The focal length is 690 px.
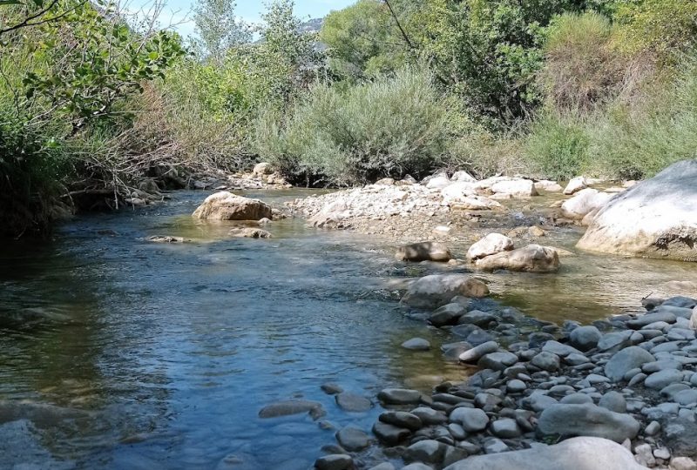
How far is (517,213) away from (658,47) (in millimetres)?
9176

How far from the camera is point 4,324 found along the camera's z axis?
15.6ft

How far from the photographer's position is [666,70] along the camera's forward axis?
54.0 ft

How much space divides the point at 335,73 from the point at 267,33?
4408 millimetres

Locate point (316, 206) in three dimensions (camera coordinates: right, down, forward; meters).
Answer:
(-0.56, -0.50, 12.27)

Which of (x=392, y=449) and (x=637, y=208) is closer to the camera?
(x=392, y=449)

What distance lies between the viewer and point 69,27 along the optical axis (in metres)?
8.05

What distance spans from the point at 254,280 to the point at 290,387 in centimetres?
277

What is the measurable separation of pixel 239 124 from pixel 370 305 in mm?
15941

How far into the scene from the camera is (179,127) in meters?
14.3

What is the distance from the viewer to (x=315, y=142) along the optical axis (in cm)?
1602

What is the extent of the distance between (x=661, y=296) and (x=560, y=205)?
20.1 ft

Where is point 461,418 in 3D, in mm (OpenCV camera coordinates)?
(503, 818, 3084)

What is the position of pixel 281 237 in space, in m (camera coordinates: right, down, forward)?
(-0.88, 0.03, 9.14)

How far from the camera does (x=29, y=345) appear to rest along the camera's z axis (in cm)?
425

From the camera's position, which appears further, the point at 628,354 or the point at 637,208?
the point at 637,208

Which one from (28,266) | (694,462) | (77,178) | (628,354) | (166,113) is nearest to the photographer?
(694,462)

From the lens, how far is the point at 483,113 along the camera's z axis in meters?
23.0

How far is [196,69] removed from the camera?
2233 centimetres

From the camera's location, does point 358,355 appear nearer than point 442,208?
Yes

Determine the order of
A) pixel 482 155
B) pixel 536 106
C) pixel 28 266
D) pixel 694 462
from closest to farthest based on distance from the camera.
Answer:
1. pixel 694 462
2. pixel 28 266
3. pixel 482 155
4. pixel 536 106

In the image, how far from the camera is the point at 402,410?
3279 mm

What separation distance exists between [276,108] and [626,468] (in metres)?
19.3
